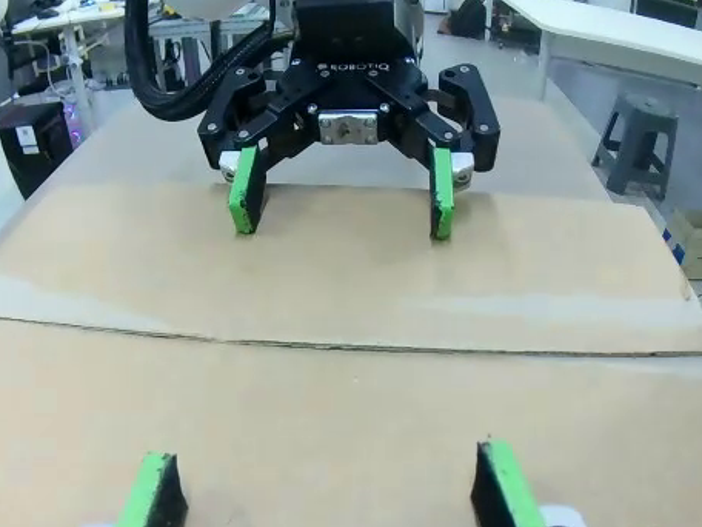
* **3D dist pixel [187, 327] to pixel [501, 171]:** 422 mm
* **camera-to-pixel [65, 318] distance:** 205 mm
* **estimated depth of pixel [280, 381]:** 176 mm
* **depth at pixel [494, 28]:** 4312 mm
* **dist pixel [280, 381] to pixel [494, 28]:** 4766 mm
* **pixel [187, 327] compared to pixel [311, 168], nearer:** Pixel [187, 327]
